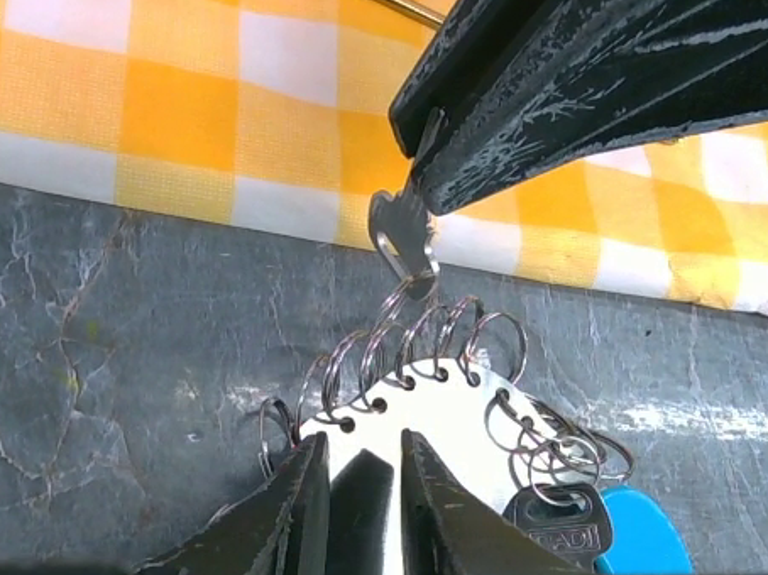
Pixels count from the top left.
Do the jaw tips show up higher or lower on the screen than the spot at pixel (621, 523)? higher
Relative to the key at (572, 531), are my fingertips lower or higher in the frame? higher
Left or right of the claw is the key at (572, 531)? right
